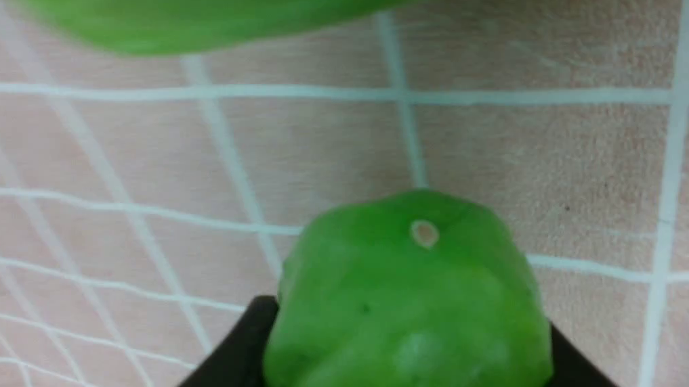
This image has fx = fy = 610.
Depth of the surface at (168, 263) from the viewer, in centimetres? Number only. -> 20.3
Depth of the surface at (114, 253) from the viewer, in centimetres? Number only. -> 21.3
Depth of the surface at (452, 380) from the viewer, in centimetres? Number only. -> 7.5
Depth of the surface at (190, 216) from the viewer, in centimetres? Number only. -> 18.1
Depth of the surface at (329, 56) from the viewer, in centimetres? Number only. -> 12.6
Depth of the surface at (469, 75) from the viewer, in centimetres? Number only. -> 11.6
